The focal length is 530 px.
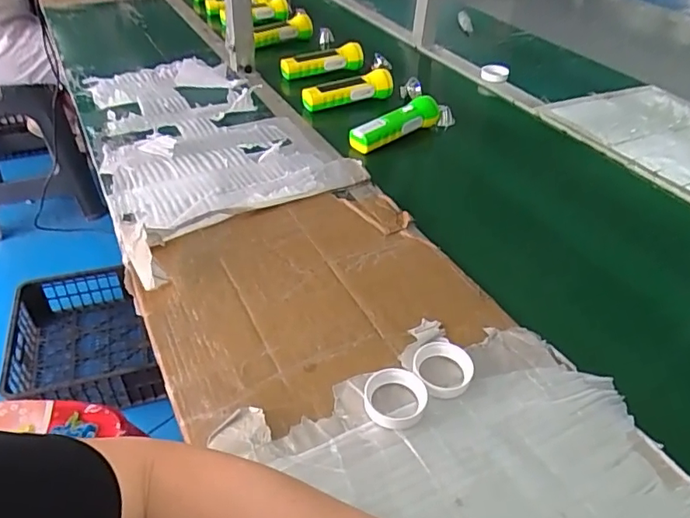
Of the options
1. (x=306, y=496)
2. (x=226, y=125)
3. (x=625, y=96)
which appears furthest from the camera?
(x=625, y=96)

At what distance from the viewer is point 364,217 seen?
65.4cm

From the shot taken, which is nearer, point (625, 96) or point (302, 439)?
point (302, 439)

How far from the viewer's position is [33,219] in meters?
1.432

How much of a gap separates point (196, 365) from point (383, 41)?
0.689 meters

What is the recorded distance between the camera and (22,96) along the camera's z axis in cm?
110.6

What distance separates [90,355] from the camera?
4.306 ft

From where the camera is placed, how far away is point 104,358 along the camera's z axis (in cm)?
131.6

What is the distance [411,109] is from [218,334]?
0.447 metres

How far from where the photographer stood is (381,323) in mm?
532

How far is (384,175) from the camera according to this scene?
0.809 m

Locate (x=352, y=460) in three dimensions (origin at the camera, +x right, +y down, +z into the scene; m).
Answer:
(0.006, 0.159, 0.419)

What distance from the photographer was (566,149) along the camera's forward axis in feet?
2.787

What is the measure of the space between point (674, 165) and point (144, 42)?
0.809 metres

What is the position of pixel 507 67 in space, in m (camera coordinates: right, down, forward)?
(0.266, -0.315, 0.875)

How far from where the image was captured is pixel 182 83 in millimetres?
798

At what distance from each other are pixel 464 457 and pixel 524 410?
2.83 inches

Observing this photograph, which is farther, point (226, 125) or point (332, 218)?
point (226, 125)

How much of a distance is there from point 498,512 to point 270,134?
0.558 meters

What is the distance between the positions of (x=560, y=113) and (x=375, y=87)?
0.963 feet

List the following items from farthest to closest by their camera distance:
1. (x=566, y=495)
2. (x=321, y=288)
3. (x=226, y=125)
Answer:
1. (x=226, y=125)
2. (x=321, y=288)
3. (x=566, y=495)

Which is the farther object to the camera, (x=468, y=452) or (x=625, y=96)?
(x=625, y=96)

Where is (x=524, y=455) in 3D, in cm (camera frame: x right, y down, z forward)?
(14.3, 15.6, 42.5)
